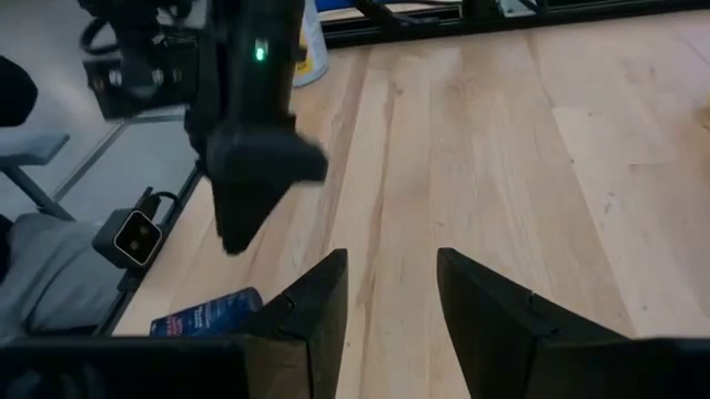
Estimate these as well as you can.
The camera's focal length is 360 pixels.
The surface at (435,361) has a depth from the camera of 10.1 in.
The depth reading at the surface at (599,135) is 14.8 in.
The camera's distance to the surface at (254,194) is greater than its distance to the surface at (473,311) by 5.9 in.
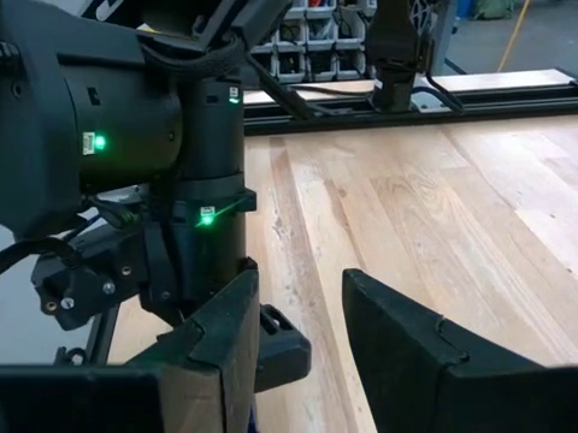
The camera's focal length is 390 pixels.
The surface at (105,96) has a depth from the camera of 5.1 in.
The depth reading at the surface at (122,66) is 5.5 in.
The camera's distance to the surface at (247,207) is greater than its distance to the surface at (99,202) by 2.1 in.
